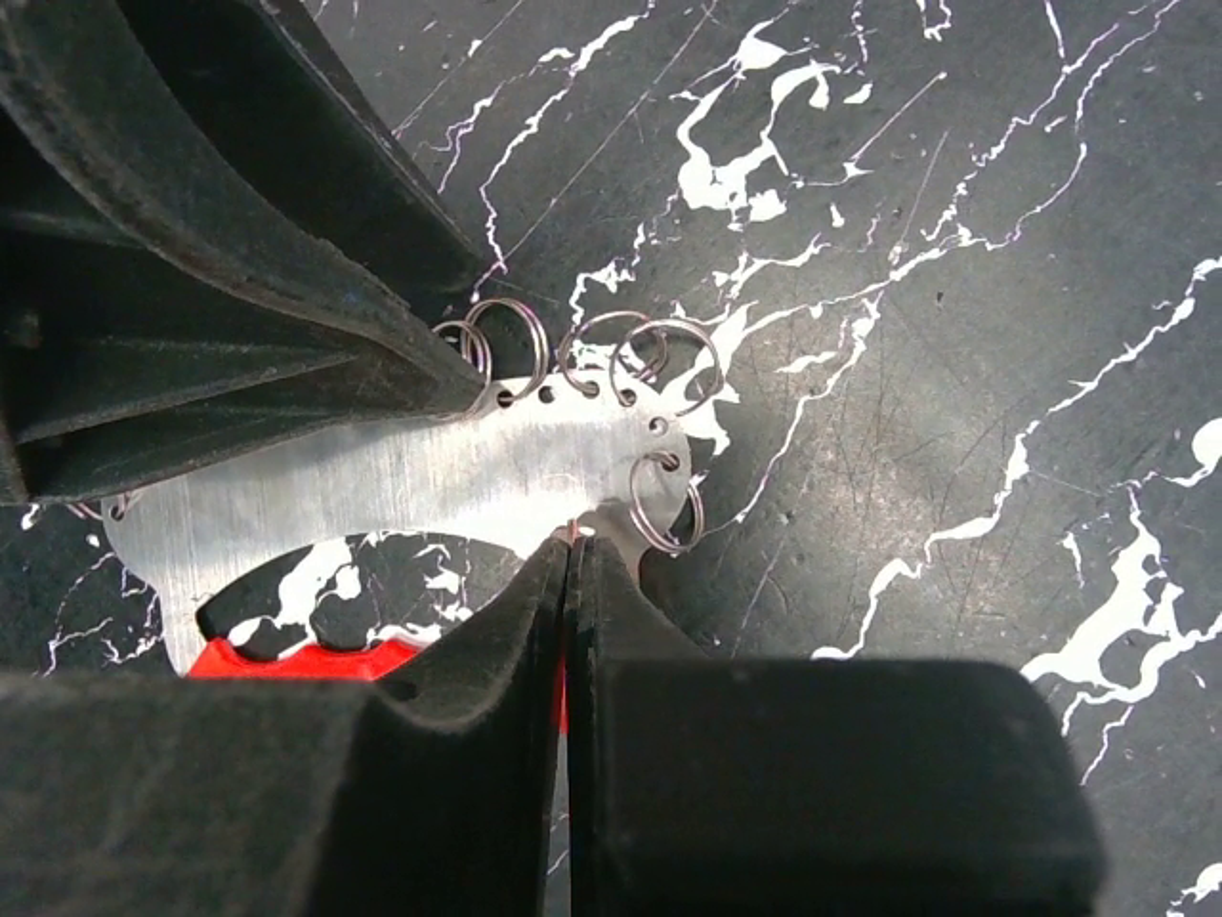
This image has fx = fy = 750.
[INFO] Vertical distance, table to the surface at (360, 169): 4.6 cm
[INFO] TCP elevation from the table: 2.6 cm
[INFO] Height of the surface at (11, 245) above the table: 9.6 cm
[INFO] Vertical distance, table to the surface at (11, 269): 9.3 cm
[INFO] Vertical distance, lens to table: 17.1 cm
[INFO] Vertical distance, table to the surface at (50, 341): 8.2 cm
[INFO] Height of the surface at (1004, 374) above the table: 0.0 cm
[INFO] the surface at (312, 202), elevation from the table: 4.3 cm
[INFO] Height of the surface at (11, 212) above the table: 10.5 cm
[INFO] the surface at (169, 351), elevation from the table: 7.3 cm
